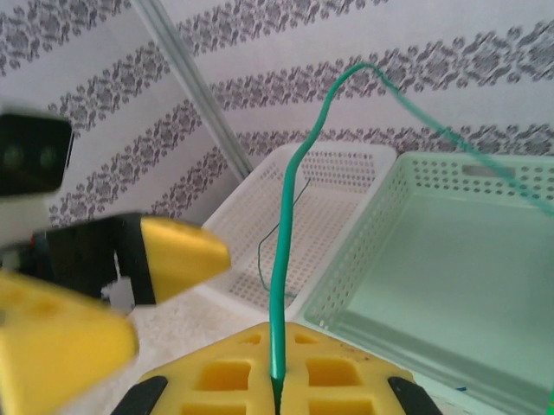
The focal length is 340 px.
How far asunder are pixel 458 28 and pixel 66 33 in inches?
24.51

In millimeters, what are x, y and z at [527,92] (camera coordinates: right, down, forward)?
(321, -152, 432)

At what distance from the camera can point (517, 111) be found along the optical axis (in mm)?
454

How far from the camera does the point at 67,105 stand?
1.982 ft

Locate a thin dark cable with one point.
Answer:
(259, 254)

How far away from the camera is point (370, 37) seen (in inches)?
19.48

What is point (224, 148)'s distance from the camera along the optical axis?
0.867 metres

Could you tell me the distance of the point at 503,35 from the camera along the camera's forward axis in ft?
1.325

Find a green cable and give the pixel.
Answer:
(286, 216)

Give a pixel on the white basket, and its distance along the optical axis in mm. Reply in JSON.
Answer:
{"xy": [333, 169], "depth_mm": 644}

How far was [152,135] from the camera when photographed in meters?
0.732

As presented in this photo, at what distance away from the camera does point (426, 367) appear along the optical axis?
38.8 centimetres

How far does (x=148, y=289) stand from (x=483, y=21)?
47.2 cm

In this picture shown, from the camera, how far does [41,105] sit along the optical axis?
1.889ft

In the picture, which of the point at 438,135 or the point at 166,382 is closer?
the point at 166,382

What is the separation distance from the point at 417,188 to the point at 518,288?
22.4 cm

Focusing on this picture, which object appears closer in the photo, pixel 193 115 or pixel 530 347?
pixel 530 347

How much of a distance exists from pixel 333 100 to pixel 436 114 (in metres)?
0.178

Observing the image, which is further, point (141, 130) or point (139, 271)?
point (141, 130)

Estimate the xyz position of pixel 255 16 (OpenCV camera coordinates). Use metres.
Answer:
(-0.037, -0.332, 0.577)
